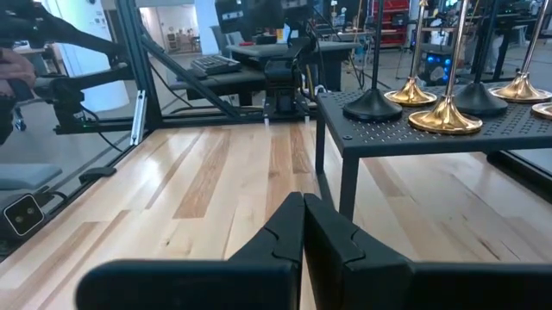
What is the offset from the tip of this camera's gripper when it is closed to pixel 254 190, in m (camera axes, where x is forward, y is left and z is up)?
(0.333, 0.045, -0.037)

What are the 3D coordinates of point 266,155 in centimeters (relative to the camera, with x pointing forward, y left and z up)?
(55.3, 2.0, 0.0)

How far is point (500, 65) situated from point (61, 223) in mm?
4368

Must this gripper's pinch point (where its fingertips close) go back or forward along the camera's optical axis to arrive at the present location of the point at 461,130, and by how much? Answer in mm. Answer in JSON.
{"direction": "forward", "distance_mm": 143}

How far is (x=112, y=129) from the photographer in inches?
29.57

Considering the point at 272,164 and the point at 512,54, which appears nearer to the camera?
the point at 272,164

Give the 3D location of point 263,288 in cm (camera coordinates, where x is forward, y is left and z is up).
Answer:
(3.5, 0.2, -1.7)

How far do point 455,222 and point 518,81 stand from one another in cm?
18.9

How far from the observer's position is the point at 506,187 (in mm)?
410

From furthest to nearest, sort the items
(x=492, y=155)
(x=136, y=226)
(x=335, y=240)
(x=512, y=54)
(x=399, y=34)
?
1. (x=399, y=34)
2. (x=512, y=54)
3. (x=492, y=155)
4. (x=136, y=226)
5. (x=335, y=240)

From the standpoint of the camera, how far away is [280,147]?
0.583 meters

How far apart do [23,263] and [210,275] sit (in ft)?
1.391

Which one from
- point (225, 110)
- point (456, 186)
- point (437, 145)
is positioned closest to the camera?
point (437, 145)

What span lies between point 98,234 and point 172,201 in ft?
0.338

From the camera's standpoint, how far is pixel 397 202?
0.392m

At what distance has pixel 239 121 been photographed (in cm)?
73.3

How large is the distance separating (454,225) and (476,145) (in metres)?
0.146

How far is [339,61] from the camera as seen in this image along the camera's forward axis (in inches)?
44.73

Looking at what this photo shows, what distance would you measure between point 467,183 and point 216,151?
1.478ft

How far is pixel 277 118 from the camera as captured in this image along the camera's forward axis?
718 mm

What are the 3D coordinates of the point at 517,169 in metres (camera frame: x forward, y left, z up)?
(0.439, -0.381, -0.022)

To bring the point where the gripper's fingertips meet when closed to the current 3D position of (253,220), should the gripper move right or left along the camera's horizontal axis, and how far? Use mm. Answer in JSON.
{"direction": "left", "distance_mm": 41}

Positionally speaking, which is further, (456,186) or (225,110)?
(225,110)

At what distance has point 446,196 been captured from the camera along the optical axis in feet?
1.309

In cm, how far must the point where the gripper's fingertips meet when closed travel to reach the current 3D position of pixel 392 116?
23.2

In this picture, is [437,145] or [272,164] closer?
[437,145]

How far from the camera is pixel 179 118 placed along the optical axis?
30.28 inches
